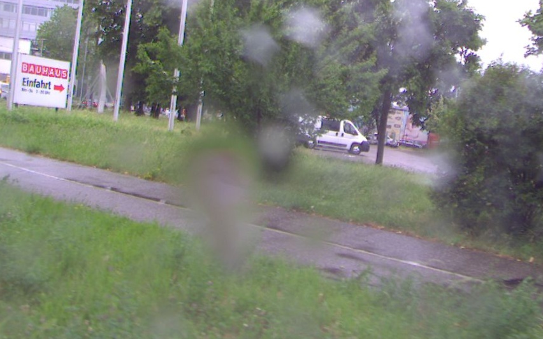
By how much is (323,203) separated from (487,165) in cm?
309

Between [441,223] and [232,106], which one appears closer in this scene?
[441,223]

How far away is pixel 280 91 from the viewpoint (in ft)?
44.8

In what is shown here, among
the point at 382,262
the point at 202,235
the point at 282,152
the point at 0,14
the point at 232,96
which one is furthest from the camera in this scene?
the point at 282,152

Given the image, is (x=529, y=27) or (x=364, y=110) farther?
(x=364, y=110)

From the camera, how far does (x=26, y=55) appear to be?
89.3ft

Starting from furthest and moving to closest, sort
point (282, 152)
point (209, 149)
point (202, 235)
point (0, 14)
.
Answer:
1. point (209, 149)
2. point (282, 152)
3. point (0, 14)
4. point (202, 235)

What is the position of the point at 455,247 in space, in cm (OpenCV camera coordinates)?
(270, 111, 901)

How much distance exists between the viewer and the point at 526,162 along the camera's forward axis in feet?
31.9

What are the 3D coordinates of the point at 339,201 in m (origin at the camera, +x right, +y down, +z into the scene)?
(1.31, 0.60, 11.95)

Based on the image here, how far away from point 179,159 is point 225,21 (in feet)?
15.4

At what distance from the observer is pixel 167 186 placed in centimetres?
1286

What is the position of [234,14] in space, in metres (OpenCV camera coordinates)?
(-0.76, -3.19, 13.58)

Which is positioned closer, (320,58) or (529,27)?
(529,27)

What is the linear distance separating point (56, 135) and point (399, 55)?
37.1 feet

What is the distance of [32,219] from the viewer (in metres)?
7.13

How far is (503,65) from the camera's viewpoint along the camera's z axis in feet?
35.4

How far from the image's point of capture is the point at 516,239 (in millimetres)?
9698

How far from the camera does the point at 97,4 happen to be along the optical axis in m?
53.8

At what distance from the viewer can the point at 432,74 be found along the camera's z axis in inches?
782

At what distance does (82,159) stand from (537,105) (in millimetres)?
10119

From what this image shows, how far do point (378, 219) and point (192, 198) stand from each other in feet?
10.8

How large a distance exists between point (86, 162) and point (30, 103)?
47.0ft
